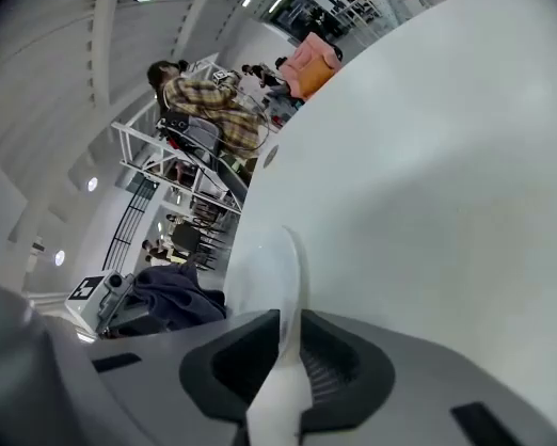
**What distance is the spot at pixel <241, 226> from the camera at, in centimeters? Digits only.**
33.3

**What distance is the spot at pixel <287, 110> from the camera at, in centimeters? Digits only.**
279.6

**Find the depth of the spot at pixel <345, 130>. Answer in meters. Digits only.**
0.167

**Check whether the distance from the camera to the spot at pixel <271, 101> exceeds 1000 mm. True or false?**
True

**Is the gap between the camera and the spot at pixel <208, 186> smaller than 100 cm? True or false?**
False

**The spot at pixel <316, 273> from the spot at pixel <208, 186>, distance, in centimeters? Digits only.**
217.6

